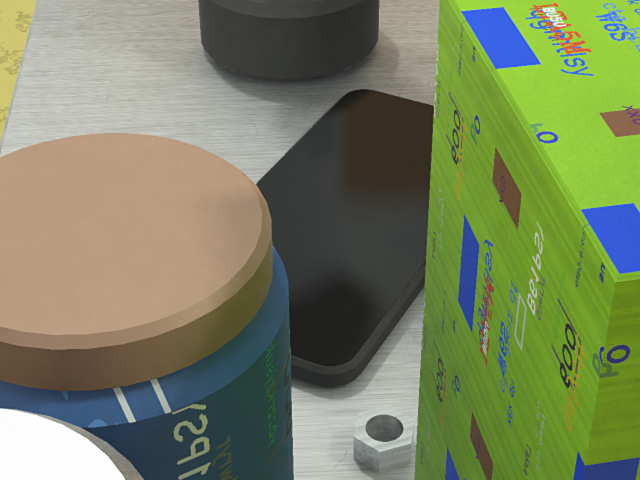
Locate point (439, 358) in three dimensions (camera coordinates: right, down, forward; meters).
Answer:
(0.027, 0.027, 0.295)

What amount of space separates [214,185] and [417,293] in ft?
0.463

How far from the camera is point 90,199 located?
0.290m

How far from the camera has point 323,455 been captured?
36.8 cm

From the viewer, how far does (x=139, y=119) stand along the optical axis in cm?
51.2

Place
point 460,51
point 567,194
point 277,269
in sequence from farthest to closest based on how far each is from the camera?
point 277,269
point 460,51
point 567,194

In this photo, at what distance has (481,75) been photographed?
23.5cm

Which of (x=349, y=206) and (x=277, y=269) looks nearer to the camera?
(x=277, y=269)

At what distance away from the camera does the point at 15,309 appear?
26.0 cm

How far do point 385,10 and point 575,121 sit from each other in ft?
1.243

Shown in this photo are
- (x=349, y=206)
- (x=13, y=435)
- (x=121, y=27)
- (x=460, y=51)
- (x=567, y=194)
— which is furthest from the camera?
(x=121, y=27)

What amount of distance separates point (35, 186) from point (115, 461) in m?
0.096

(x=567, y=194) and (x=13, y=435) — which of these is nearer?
(x=567, y=194)

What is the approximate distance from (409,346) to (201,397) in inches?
5.74

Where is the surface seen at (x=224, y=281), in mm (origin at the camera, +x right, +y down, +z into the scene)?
(-20, 8, 267)

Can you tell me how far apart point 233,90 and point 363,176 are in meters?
0.090

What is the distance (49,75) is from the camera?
54.0 cm

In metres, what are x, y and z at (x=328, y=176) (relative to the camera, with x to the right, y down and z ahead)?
(0.003, -0.023, 0.465)

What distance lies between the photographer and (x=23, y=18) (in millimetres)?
1885

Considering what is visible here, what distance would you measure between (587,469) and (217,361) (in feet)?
0.303

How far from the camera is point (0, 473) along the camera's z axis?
0.215 meters

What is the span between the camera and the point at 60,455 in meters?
0.218
